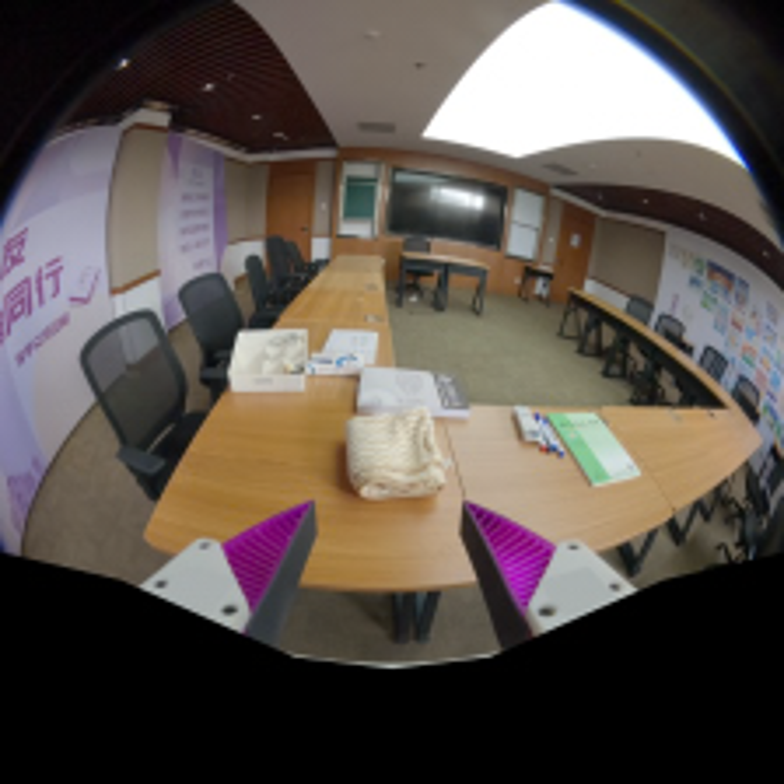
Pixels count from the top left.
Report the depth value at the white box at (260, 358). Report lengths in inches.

The depth of the white box at (260, 358) is 32.7 inches.

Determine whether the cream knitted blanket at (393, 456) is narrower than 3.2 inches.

Nope

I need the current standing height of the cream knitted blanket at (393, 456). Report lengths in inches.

The cream knitted blanket at (393, 456) stands 2.8 inches high.

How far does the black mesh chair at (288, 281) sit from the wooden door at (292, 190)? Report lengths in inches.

The actual distance between the wooden door at (292, 190) and the black mesh chair at (288, 281) is close to 144.7 inches.

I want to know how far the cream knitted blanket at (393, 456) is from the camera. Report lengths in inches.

Looking through the camera, the cream knitted blanket at (393, 456) is about 21.9 inches away.

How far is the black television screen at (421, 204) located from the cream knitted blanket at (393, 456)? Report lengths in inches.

distance from the black television screen at (421, 204) to the cream knitted blanket at (393, 456) is roughly 219.3 inches

